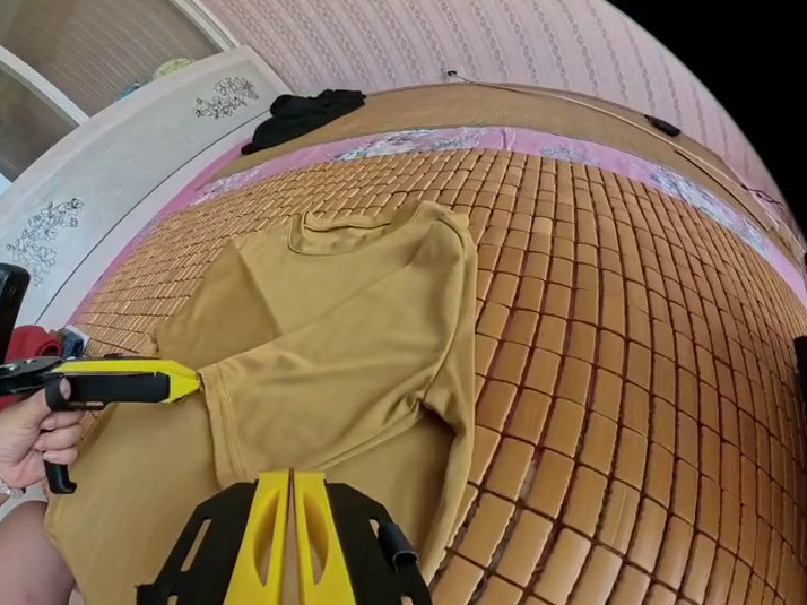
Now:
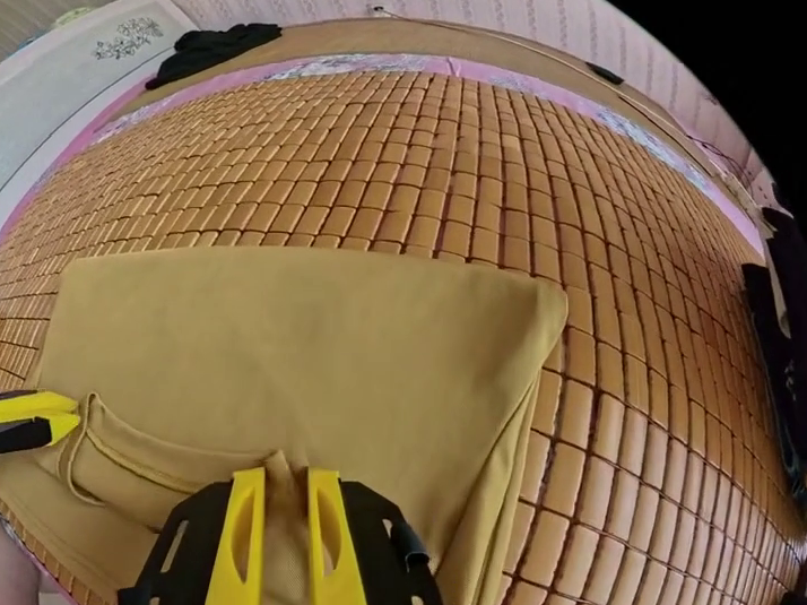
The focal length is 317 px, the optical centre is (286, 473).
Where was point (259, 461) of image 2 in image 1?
hidden
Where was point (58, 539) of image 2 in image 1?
[89, 556]
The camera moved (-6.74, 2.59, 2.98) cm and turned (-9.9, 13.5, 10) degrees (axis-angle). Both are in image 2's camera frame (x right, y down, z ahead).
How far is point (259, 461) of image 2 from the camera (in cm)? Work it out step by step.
In image 1: hidden, so can't triangulate
Depth by eye ≈ 17.3 cm
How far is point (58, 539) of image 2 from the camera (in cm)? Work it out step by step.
In image 1: (89, 556)
Lens distortion: too large to triangulate
Depth by eye ≈ 22.0 cm
